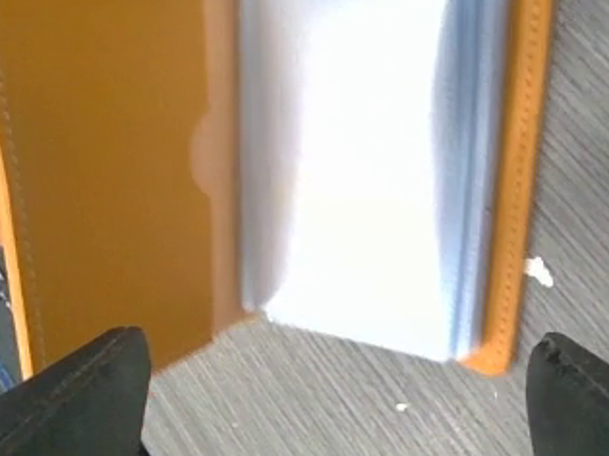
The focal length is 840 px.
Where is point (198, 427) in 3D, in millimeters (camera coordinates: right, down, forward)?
(-39, 74, 310)

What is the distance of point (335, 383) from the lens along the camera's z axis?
0.257 metres

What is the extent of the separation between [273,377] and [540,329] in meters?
0.102

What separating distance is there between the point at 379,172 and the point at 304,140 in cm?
2.3

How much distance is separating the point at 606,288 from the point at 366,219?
2.42 inches

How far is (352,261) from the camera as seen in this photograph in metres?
0.221

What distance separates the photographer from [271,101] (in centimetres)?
21.9

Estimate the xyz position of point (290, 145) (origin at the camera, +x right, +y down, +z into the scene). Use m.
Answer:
(-0.003, -0.021, 0.220)

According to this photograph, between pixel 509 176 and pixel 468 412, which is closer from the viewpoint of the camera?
pixel 509 176

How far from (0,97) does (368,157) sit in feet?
0.285

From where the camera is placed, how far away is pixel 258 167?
22.6 cm

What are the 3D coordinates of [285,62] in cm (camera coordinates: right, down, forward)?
(-0.5, -4.2, 21.4)

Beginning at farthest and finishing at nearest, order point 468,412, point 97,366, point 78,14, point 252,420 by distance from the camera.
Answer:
1. point 252,420
2. point 468,412
3. point 78,14
4. point 97,366

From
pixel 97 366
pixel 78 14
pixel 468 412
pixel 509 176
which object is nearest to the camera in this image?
pixel 97 366

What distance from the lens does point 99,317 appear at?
0.194 m

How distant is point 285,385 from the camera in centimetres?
27.2

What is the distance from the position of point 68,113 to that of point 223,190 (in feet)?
0.180

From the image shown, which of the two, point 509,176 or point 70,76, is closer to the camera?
point 70,76

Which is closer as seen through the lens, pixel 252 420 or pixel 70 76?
pixel 70 76

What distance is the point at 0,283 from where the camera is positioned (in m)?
0.394

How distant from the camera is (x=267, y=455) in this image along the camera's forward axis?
28.6 cm

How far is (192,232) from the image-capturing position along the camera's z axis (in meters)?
0.216

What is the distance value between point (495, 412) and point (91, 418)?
0.419ft
